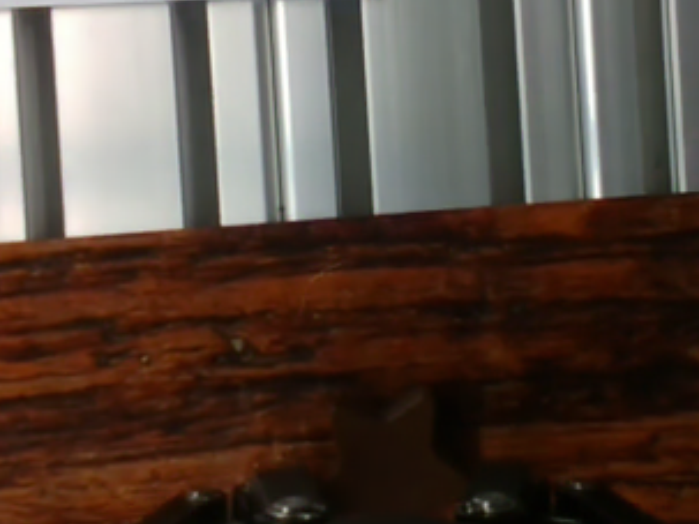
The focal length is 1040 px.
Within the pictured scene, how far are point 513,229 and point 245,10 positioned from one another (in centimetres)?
8.9

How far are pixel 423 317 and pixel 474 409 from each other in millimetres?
27

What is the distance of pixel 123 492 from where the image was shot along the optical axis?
0.276m

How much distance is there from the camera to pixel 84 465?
0.276 m

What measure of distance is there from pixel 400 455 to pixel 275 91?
0.323 feet

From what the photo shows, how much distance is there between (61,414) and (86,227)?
0.158ft

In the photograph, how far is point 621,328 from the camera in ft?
0.877

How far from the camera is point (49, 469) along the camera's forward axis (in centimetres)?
27.6

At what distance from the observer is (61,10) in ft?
0.884

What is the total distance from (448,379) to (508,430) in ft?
0.066

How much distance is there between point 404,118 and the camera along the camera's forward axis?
0.267 m

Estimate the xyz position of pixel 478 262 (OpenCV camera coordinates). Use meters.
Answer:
(0.033, 0.000, 0.268)

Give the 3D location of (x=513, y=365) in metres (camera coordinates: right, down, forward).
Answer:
(0.042, 0.027, 0.269)

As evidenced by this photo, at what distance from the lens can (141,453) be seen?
27.5 centimetres

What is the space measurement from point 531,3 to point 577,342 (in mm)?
89

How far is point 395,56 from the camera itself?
0.874ft

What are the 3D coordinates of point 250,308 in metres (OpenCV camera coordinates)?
(-0.025, 0.012, 0.272)

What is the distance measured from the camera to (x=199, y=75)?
269 mm
